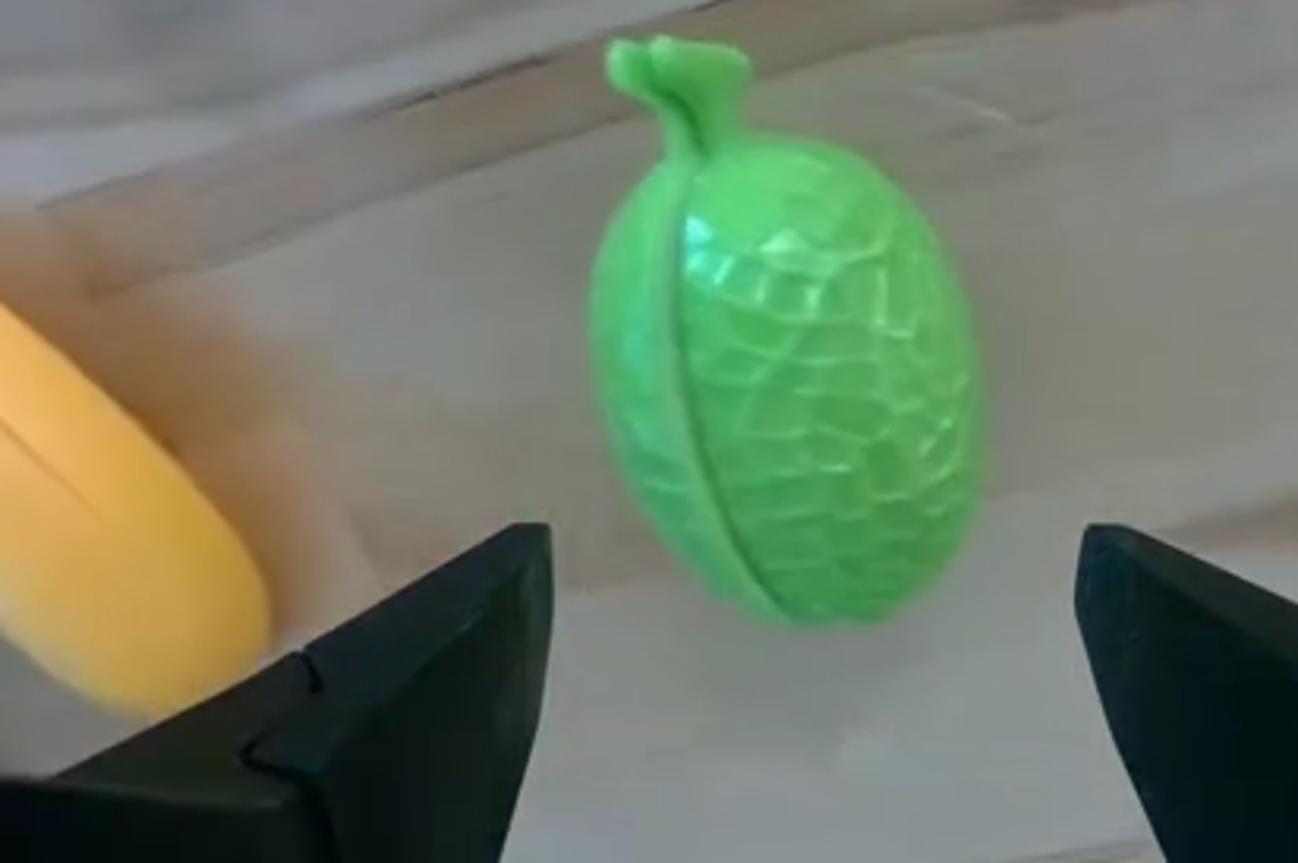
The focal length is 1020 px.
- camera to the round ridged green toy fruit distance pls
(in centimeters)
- ~12.7 cm
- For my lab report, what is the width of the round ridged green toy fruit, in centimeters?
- ~5.1 cm
